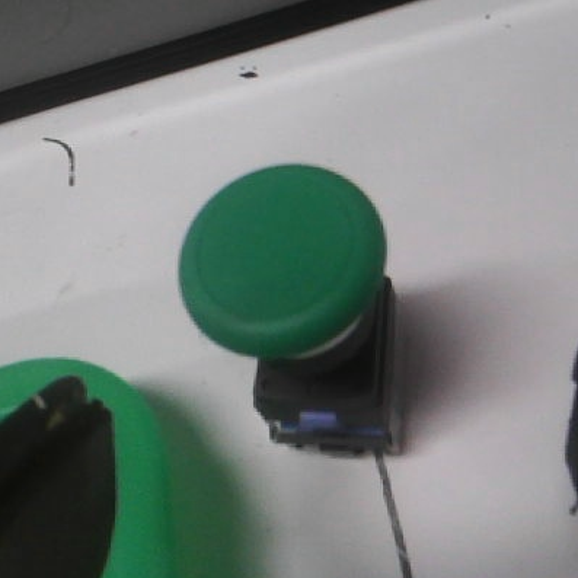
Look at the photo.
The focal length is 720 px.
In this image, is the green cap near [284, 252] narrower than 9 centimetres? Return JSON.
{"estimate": true}
